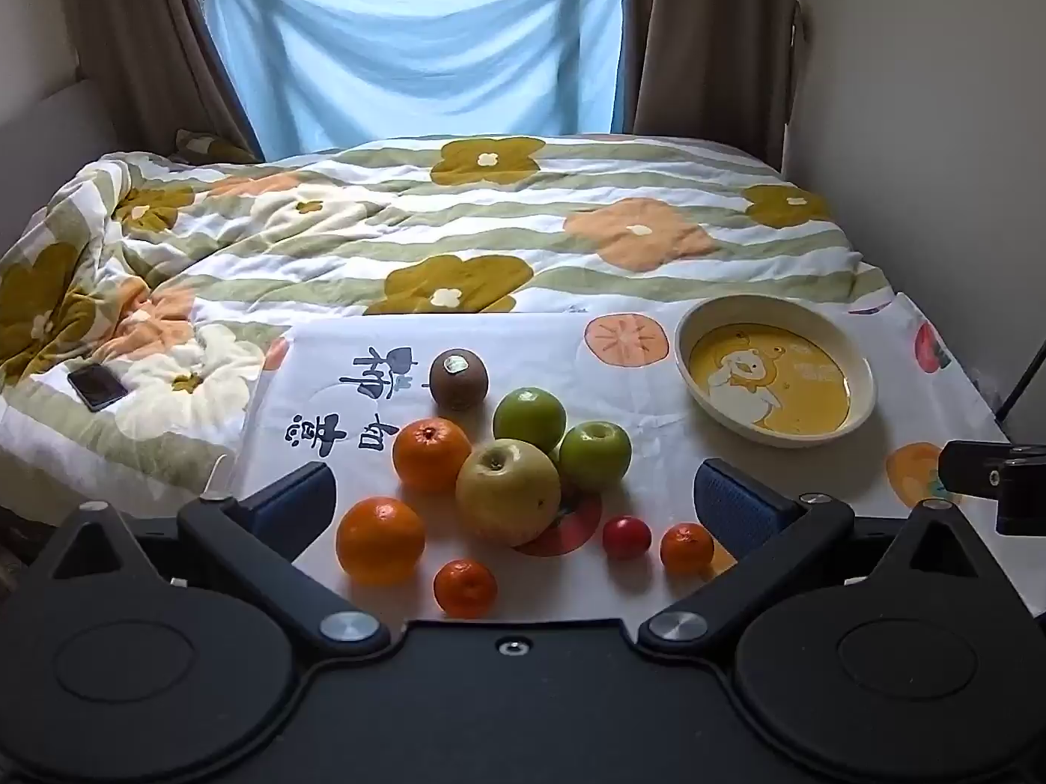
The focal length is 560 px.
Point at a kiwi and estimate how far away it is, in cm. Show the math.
Pixel: (458, 380)
Edges: (458, 348), (458, 410)
Size in the image = 410 - 348 = 62 px
True size ≈ 5.3 cm
Depth = focal length · true size / size in the image = 560 · 5.3 / 62 = 47.9 cm
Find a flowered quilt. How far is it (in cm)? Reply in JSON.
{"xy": [163, 271], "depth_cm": 99.3}
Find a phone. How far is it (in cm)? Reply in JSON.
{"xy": [96, 386], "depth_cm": 74.7}
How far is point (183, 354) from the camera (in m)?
0.829
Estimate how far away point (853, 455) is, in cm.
41.1
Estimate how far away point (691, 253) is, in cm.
100.5
